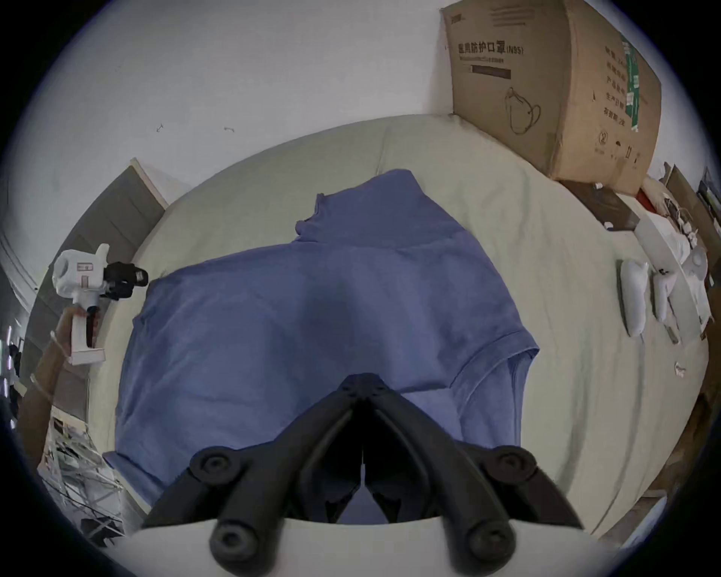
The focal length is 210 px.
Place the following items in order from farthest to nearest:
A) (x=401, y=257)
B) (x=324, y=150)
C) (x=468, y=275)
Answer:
1. (x=324, y=150)
2. (x=401, y=257)
3. (x=468, y=275)

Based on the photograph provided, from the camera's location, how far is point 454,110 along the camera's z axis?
614 millimetres

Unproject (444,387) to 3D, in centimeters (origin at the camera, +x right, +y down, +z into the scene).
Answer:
(6.9, 8.0, 15.4)

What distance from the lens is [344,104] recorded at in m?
0.619

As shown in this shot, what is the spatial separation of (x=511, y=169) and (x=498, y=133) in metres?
0.242

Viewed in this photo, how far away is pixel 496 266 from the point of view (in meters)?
0.205

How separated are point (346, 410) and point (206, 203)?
0.742 meters

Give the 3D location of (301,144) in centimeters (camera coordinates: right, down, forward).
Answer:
(-20.5, -50.0, 61.4)

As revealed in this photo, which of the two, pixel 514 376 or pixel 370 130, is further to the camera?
pixel 370 130

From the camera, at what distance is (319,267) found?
0.797 ft

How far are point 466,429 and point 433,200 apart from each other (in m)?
0.287

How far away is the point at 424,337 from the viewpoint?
180 mm

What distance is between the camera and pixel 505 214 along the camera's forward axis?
0.807 feet

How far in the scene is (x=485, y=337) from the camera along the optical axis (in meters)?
0.164

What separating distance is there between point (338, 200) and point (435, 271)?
19.4 cm

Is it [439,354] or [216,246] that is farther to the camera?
[216,246]

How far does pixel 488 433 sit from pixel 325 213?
32.4 centimetres

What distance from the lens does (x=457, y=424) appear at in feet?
0.436

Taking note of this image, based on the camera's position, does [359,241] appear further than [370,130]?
No

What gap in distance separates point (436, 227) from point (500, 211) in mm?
116

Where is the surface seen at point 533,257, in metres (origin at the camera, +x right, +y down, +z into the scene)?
(0.209, -0.038, 0.200)

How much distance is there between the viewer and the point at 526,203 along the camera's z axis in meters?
0.253

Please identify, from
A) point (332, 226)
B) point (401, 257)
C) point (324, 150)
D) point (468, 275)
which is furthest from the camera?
point (324, 150)
